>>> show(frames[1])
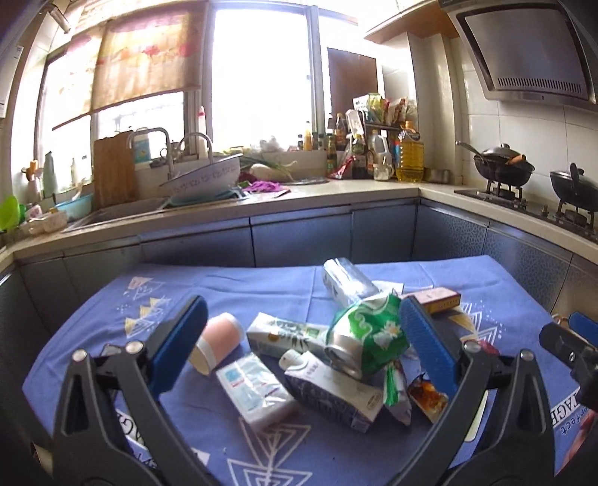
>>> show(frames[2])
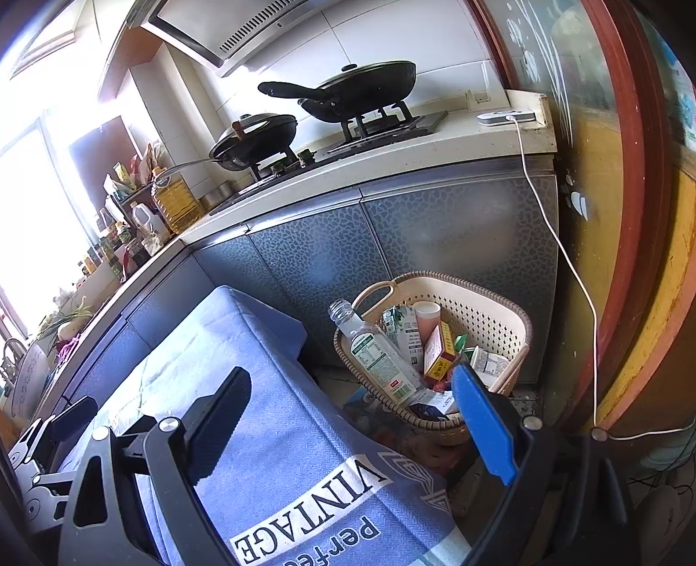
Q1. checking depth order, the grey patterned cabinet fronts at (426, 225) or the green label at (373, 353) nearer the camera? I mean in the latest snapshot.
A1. green label

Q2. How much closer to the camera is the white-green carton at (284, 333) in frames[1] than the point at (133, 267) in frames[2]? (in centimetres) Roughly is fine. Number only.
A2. 70

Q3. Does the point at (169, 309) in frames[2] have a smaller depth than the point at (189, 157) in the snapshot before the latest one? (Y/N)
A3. Y.

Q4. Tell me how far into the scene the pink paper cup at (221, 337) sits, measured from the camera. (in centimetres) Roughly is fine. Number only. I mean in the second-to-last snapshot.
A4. 27

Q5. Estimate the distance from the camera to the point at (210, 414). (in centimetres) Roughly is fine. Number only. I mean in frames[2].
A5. 8

